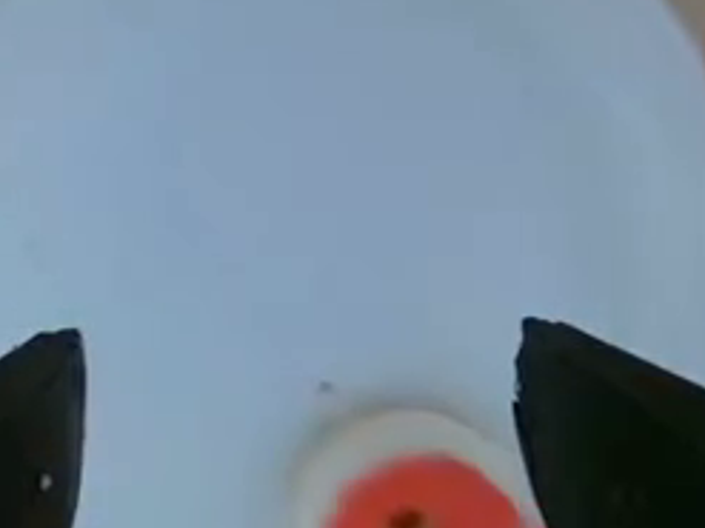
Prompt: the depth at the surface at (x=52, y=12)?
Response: Its depth is about 18.4 centimetres.

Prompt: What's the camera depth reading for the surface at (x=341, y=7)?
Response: About 19.9 centimetres.

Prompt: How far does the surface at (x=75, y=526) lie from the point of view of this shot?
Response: Estimated at 20.8 centimetres.

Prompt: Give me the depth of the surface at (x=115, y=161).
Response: It's 19.7 centimetres away.

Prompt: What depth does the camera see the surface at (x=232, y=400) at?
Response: It's 21.4 centimetres away.

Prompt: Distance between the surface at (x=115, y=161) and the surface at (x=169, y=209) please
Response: Best guess: 1.6 centimetres.

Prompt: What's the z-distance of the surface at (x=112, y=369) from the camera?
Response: I'd say 20.7 centimetres.

